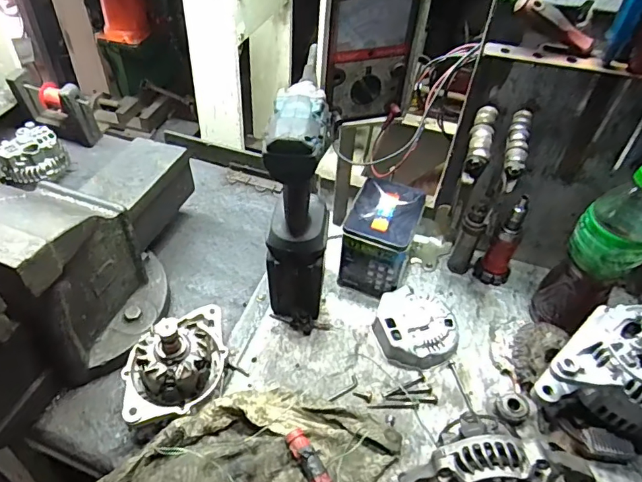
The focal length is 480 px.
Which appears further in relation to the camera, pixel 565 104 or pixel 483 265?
pixel 483 265

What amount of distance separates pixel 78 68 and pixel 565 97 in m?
1.43

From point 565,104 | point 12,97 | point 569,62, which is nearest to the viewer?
point 569,62

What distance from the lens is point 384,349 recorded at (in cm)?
67.8

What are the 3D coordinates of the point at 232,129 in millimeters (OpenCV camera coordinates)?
(-202, -251, 1064)

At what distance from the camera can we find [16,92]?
37.48 inches

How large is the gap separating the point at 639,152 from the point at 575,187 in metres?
0.09

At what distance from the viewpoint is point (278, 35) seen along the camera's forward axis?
119.9 cm

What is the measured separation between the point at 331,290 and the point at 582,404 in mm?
346

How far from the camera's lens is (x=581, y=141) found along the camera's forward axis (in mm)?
632

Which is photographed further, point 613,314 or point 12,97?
point 12,97

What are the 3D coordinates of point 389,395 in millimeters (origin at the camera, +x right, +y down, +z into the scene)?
(85, 198, 639)

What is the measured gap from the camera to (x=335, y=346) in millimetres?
684

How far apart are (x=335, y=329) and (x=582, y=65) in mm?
439

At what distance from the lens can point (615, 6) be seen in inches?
20.04

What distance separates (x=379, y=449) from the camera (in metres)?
0.58

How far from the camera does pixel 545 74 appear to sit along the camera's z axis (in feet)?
1.93

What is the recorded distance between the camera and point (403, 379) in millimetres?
656

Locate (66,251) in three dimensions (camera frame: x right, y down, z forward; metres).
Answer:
(-0.284, 0.012, 0.510)

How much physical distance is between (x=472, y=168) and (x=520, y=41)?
0.512 ft

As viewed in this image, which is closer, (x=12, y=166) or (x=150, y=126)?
(x=12, y=166)

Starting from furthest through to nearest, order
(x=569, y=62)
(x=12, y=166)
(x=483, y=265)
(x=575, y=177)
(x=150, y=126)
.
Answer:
(x=150, y=126) → (x=12, y=166) → (x=483, y=265) → (x=575, y=177) → (x=569, y=62)

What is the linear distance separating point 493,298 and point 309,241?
32.6 cm
